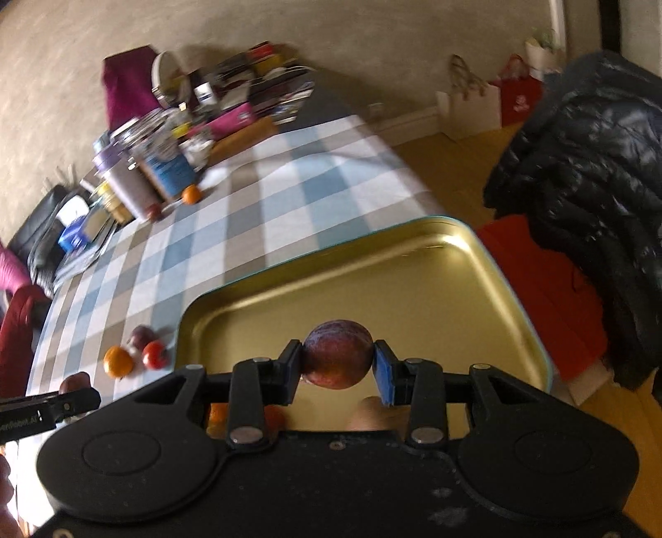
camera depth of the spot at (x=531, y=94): 152.2 centimetres
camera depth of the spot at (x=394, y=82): 151.8 centimetres
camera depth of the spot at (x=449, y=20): 125.8 centimetres
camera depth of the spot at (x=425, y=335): 25.4 centimetres
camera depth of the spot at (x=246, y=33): 116.4 centimetres
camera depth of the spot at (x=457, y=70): 150.0 centimetres
